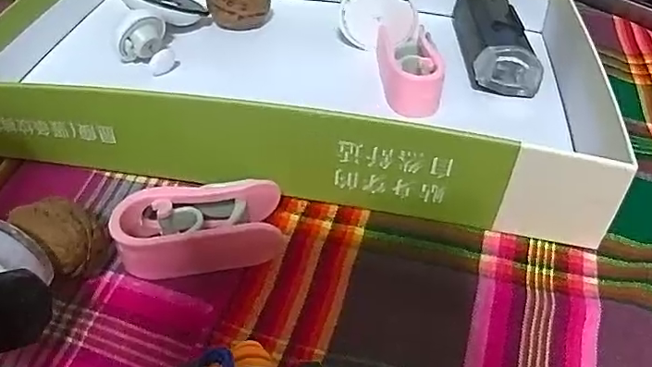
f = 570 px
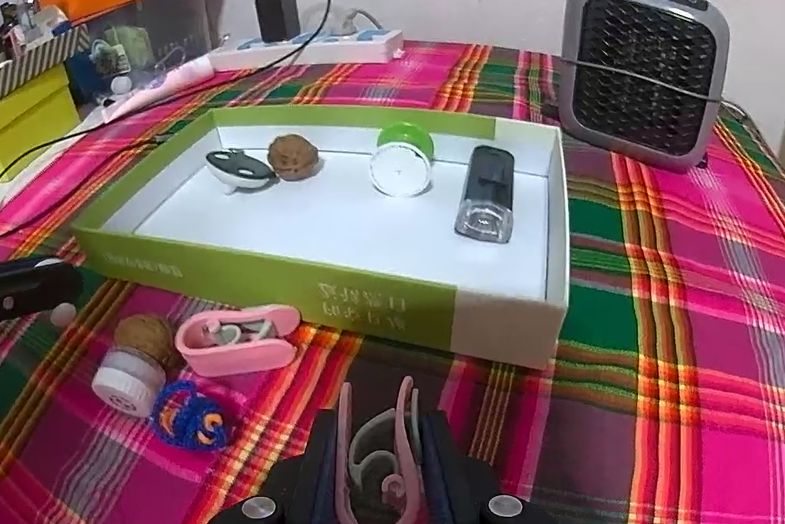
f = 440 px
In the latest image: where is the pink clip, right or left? left
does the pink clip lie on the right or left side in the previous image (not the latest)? left
